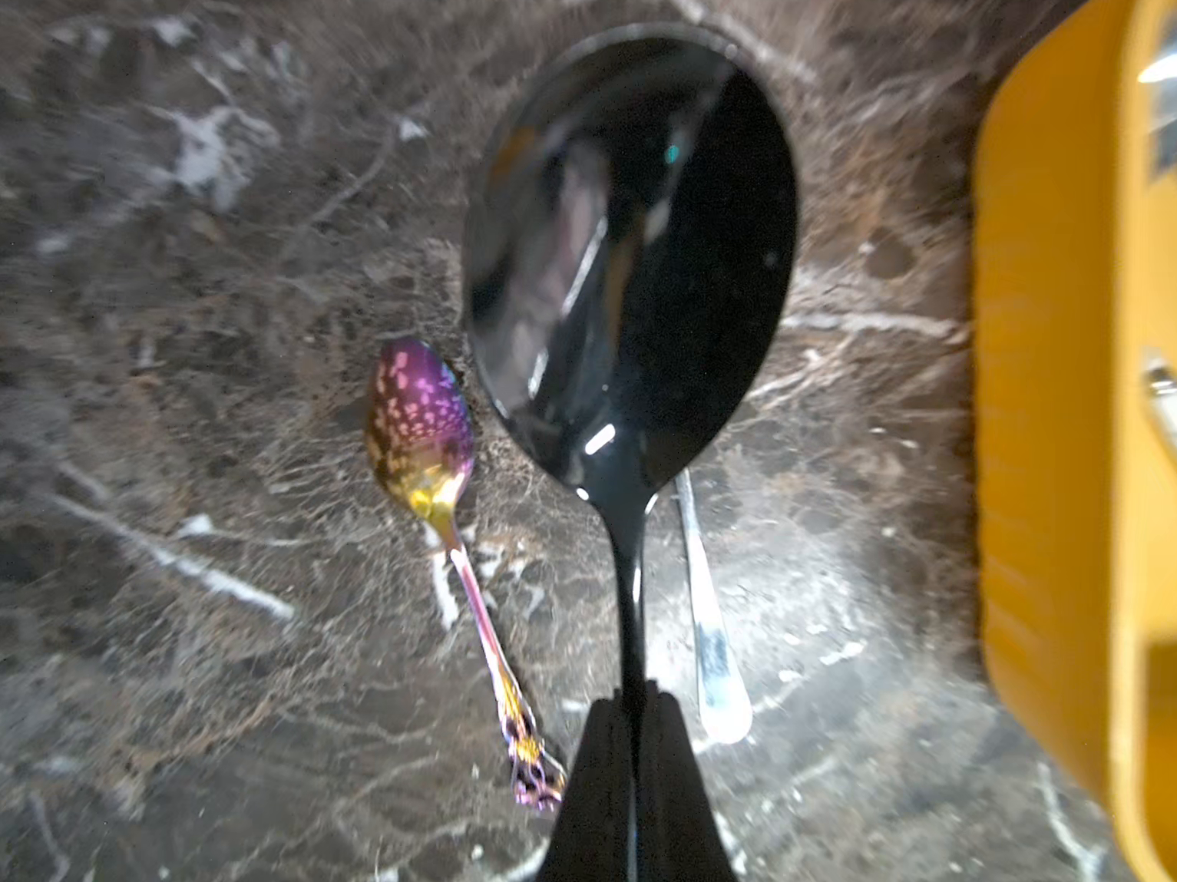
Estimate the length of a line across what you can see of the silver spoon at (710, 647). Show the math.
Physical size: about 9.1 cm
Opposite edges: (677, 494), (732, 743)
Size in pixels = sqrt((732 - 677)^2 + (743 - 494)^2) = 255 px
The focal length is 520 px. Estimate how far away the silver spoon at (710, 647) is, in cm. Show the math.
Distance = focal length * physical size / size in pixels = 520 * 9.1 / 255 = 18.6 cm
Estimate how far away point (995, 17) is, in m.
0.165
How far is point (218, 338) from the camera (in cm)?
16.9
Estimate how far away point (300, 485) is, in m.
0.175
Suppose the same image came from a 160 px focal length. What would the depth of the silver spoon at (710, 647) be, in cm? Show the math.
Distance = focal length * physical size / size in pixels = 160 * 9.1 / 255 = 5.7 cm
